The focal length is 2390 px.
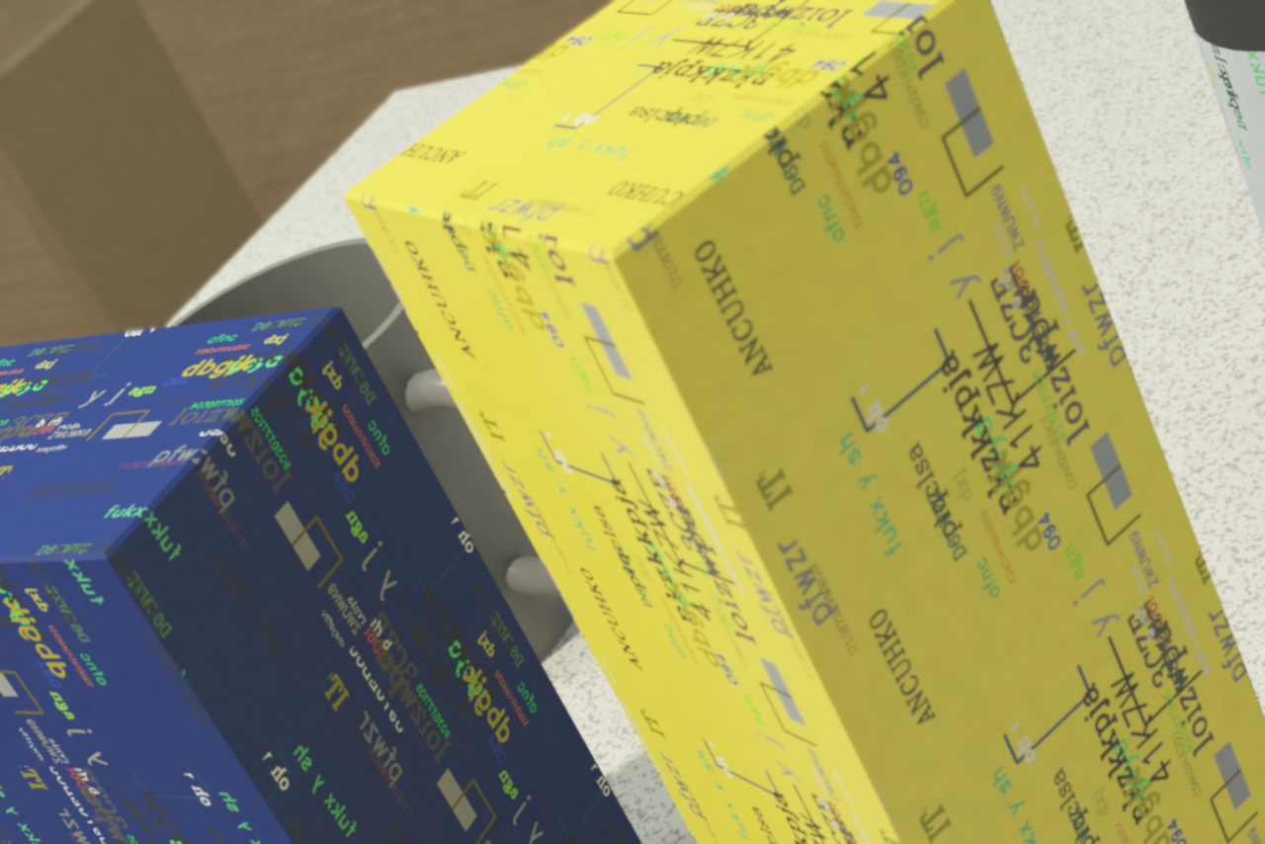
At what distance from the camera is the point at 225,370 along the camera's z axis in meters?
0.402

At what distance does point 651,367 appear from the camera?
0.910 ft

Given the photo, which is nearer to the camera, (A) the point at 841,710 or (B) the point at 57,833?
(A) the point at 841,710

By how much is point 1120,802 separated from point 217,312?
360 millimetres

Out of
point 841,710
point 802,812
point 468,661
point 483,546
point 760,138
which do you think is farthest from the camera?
point 483,546

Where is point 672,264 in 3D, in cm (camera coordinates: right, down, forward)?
(0.5, -1.8, 27.2)

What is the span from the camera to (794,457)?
0.287 meters

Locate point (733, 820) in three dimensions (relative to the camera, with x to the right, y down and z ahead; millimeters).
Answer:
(15, 59, 355)

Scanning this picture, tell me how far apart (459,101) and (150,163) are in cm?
219.7

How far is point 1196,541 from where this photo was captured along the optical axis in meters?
0.330

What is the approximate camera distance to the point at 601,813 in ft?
1.490

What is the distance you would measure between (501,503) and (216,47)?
381.0 cm

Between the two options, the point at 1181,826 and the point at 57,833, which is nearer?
the point at 1181,826

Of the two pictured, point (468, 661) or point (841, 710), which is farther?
point (468, 661)

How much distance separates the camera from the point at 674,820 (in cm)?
53.1

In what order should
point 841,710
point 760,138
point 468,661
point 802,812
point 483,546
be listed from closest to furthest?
1. point 760,138
2. point 841,710
3. point 802,812
4. point 468,661
5. point 483,546

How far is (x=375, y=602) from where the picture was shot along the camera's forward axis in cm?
40.8

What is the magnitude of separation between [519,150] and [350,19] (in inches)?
151.66

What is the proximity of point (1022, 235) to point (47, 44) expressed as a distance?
2.827 m

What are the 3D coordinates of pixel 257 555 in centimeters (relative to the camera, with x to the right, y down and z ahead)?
(-6.1, 2.2, 38.7)

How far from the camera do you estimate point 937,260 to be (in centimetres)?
29.4

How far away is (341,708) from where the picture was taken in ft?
1.313

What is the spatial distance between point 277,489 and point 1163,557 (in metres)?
0.146
